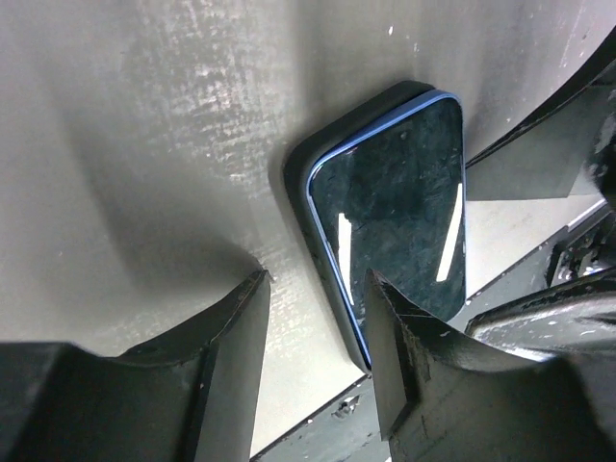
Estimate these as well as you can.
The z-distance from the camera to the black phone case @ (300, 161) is 0.130 metres.
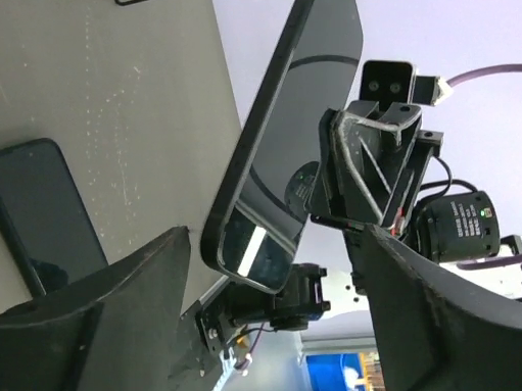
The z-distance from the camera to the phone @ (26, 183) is 0.307 metres.
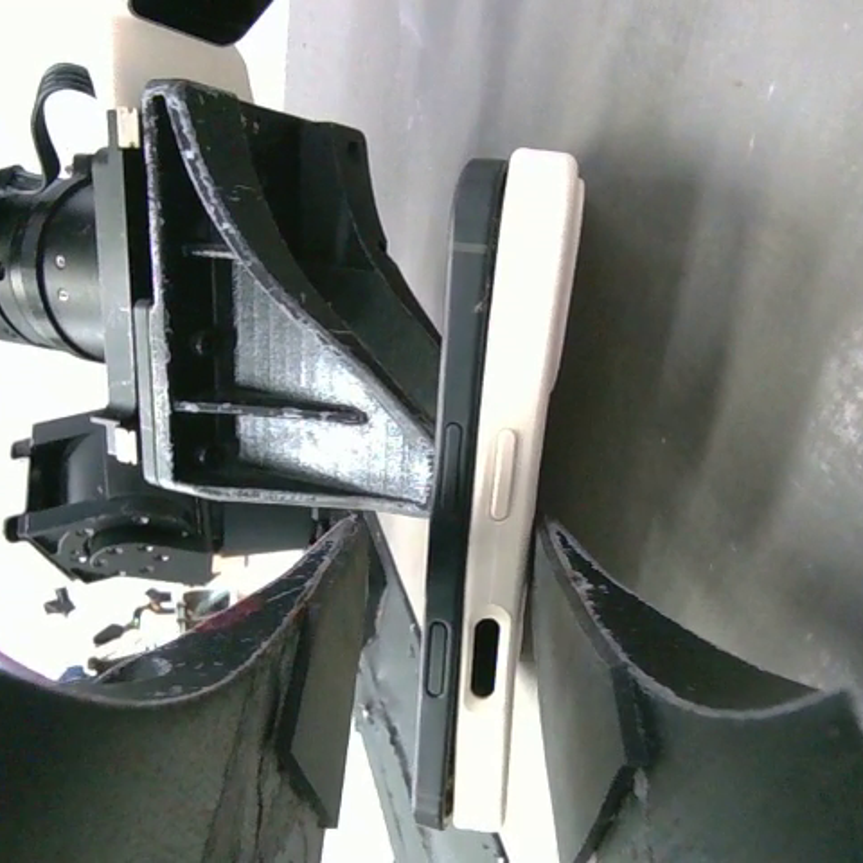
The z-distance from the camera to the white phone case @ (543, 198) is 0.115 metres.
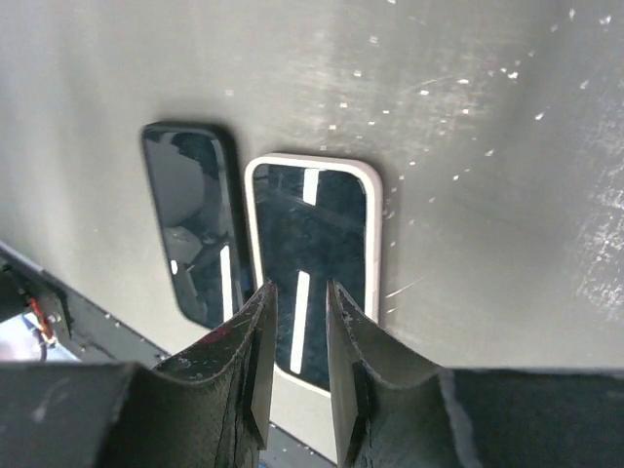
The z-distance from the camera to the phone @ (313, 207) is 0.195 metres.
